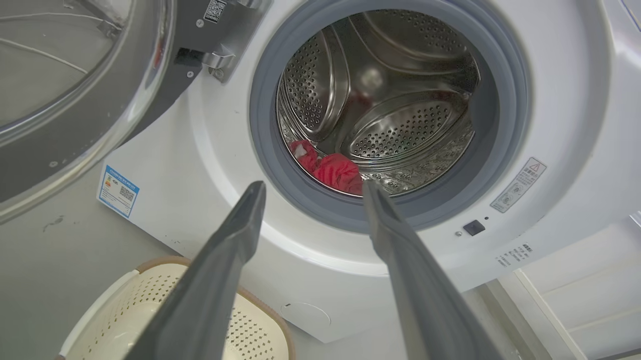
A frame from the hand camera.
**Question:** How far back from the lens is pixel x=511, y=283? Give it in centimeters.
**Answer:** 159.2 cm

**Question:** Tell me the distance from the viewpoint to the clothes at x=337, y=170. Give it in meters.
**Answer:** 0.544 m

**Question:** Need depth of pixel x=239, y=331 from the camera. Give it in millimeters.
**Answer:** 470 mm

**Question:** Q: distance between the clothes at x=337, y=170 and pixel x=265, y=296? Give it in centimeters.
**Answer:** 31.7 cm

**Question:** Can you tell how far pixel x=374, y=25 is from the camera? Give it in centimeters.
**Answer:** 57.2 cm

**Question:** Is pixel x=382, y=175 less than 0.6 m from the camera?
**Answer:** no

